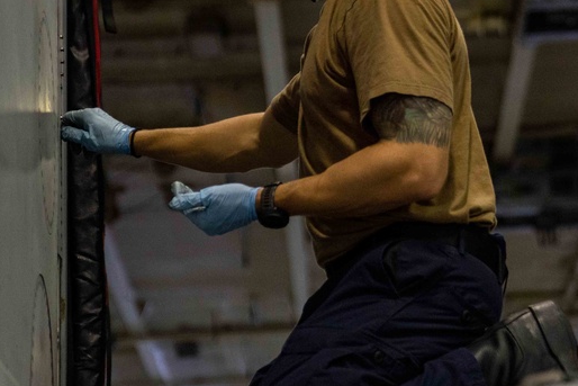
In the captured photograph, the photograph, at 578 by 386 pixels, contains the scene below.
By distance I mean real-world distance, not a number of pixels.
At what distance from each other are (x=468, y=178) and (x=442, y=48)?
30cm

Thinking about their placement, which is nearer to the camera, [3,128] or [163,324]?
[3,128]

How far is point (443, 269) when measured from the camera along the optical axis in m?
2.49

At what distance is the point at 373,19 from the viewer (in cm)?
246

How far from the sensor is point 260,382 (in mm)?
2513

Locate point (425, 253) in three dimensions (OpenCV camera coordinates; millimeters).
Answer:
(269, 119, 2499)

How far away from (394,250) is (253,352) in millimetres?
11204

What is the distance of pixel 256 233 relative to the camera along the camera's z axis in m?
11.3

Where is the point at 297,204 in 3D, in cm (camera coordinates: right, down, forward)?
(2, 2, 250)

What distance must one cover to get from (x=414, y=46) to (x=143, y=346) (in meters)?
10.8

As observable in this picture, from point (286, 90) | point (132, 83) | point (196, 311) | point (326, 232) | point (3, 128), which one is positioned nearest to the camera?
point (3, 128)

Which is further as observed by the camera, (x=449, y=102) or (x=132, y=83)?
(x=132, y=83)

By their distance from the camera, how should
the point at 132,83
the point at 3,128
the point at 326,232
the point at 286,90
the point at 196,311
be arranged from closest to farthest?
1. the point at 3,128
2. the point at 326,232
3. the point at 286,90
4. the point at 132,83
5. the point at 196,311

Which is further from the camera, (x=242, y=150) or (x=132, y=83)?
(x=132, y=83)

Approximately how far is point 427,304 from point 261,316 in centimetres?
1036

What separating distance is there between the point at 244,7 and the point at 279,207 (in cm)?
654

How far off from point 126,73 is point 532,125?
3.36 metres

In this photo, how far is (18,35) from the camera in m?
2.37

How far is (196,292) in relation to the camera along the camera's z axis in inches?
482

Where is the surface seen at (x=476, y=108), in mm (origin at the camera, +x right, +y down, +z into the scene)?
(1521, -685, 10247)

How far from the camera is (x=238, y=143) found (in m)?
3.31

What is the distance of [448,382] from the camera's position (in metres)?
2.35

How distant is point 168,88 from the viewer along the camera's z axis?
9698 millimetres
